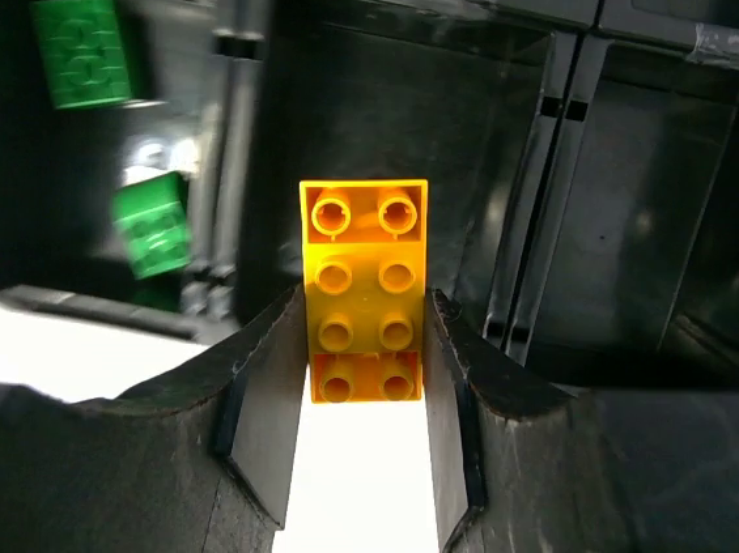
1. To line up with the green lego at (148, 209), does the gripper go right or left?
left
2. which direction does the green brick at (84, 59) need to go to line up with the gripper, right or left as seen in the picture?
right
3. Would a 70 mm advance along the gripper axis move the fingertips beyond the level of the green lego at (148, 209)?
no
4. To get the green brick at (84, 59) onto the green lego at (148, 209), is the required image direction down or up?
down
